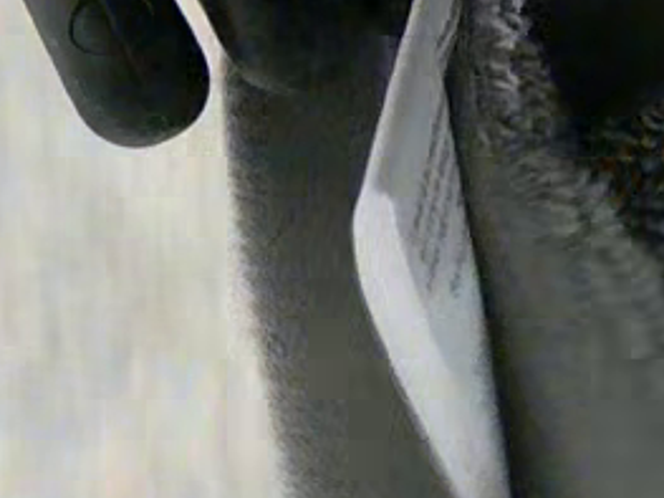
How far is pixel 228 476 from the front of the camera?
0.625 meters

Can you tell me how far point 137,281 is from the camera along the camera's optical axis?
2.005 ft

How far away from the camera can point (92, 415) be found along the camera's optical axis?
607 mm

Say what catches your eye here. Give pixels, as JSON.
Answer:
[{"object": "small white sewn-in label", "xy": [435, 243]}]

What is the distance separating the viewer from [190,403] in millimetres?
619

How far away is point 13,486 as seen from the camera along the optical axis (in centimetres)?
59.8

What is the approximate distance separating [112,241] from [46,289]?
0.045 meters

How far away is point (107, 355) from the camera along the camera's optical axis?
1.994 feet

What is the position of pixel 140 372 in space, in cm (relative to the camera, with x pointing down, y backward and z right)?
(7.1, -61.2, -11.1)

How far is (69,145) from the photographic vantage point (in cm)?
60.0

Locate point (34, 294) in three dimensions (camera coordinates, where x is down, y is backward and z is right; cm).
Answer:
(2.5, -59.8, -17.0)

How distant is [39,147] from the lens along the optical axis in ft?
1.958
